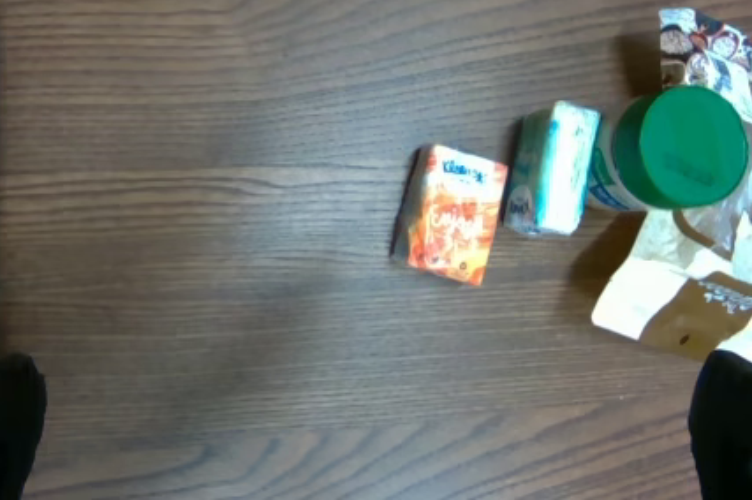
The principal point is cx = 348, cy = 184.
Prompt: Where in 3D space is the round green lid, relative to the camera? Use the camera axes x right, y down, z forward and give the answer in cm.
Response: (17.5, -1.9, 29.9)

